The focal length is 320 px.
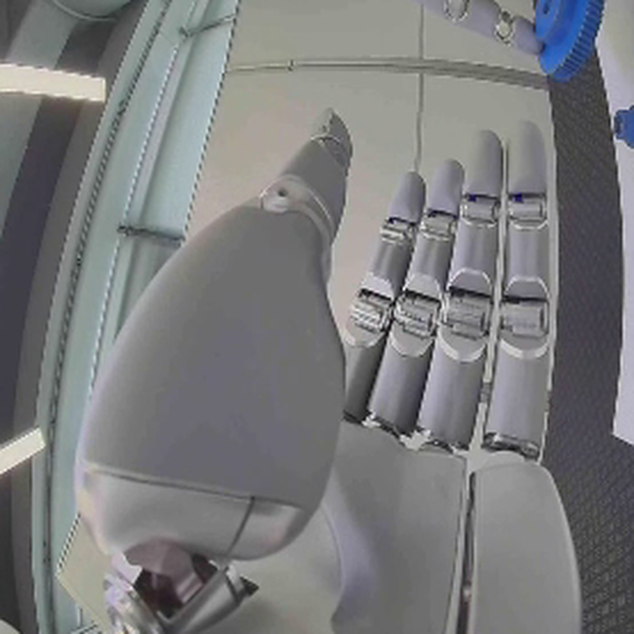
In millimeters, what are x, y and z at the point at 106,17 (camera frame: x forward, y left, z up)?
(1317, 1380, 1487)

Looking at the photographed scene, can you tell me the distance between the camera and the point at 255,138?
1.11 metres

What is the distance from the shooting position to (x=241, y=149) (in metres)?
1.13

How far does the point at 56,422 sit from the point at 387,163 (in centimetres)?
226.8

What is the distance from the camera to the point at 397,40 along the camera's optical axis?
909 mm

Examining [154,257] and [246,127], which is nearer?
[246,127]

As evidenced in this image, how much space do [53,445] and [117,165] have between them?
1.58 m

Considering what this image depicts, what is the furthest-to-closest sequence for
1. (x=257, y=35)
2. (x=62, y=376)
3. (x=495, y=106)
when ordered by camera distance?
(x=62, y=376) > (x=257, y=35) > (x=495, y=106)

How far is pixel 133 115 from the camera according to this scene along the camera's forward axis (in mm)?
1702

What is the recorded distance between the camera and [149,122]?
1.84 metres

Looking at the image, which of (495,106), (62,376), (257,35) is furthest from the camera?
(62,376)

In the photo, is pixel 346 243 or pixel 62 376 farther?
pixel 62 376

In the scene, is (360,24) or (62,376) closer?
(360,24)

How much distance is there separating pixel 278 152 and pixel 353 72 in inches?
14.61

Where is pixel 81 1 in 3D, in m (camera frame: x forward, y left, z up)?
(1.031, 1.332, 1.339)

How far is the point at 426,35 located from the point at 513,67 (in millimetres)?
324

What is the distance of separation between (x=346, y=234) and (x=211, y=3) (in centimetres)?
200.4

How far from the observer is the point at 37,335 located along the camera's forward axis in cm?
136.9

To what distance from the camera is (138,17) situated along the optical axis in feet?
4.32

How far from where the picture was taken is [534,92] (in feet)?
2.50

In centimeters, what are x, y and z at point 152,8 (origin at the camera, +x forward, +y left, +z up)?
(153.5, 117.9, 169.8)

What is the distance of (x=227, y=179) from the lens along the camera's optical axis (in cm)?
115.0

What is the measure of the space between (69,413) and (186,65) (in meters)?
2.11
